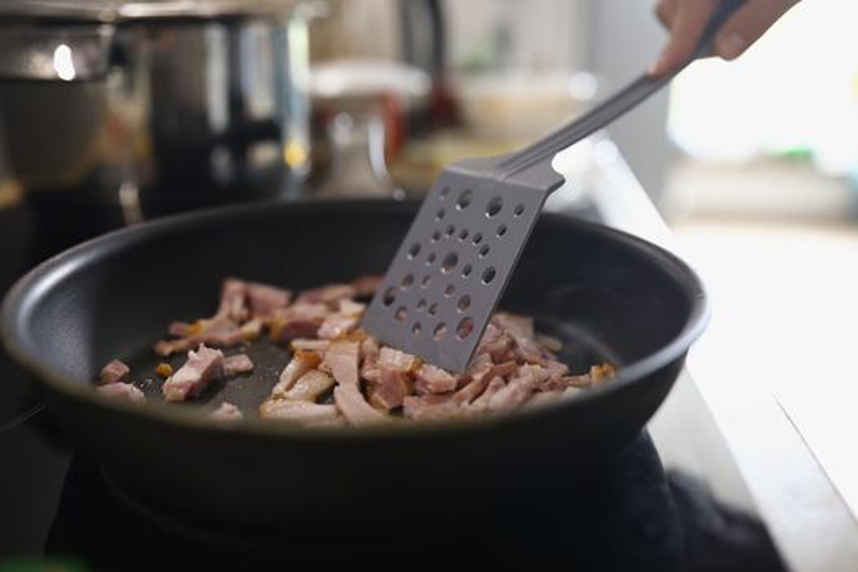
depth from camera for the point at 131,278
Give it in meters. Just the number.
Answer: 0.529
Measure the gray spatula head near 456,262 to the chopped ham slice near 203,335, straight line. Give it in meters. Just the number.
Answer: 0.110
Is the separation between the chopped ham slice near 203,335 and the camera under 0.98 metres? True or false?
Answer: True.
Length of the straight line joining the point at 286,107 and the point at 290,340 (meters)? Just the number.
Answer: 0.177
How far off is the gray spatula head near 456,262 from whoever took this picture (meters)? Just the number.
Answer: 0.506
The point at 286,107 — depth (meters)? Just the number.
Answer: 0.673
Is the point at 350,218 more than 0.3 metres from where the picture was taken? True or false?
Answer: True.
